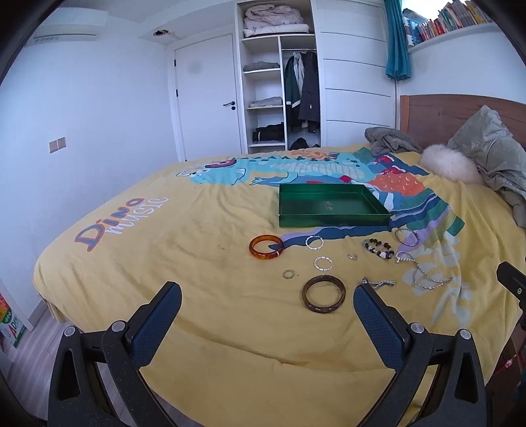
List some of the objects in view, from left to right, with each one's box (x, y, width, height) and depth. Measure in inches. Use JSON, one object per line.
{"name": "dark brown bangle", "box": [249, 235, 35, 25], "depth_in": 16.4}
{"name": "green tray", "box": [278, 184, 113, 43], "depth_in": 23.5}
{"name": "small ring", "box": [282, 269, 14, 10], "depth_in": 14.7}
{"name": "dark brown bangle", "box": [301, 275, 45, 38], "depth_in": 13.3}
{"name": "silver chain necklace", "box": [395, 251, 58, 39], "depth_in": 14.4}

